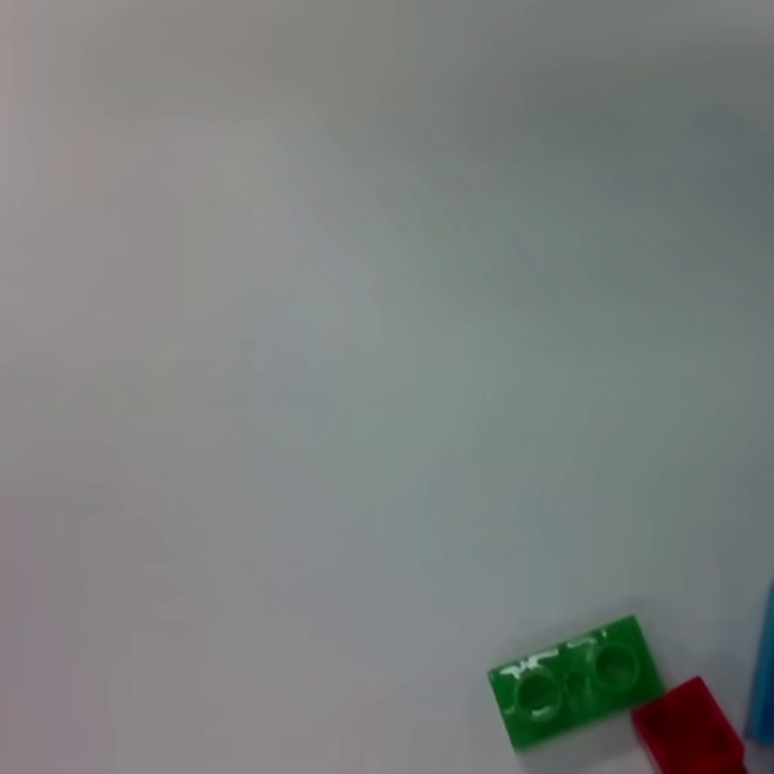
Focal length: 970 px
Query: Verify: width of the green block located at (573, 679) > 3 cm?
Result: no
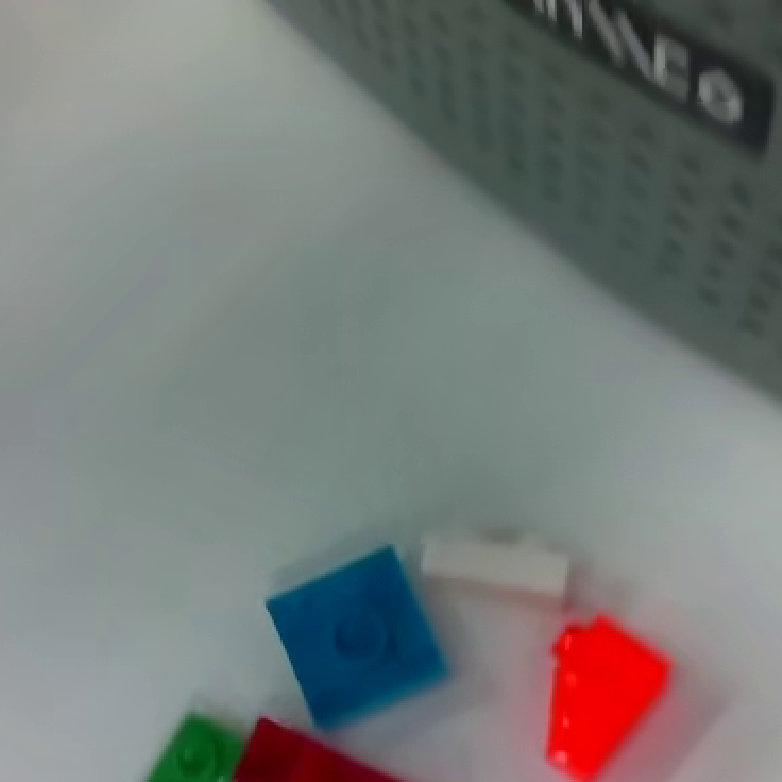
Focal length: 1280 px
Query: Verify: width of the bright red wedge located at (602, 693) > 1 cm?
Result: yes
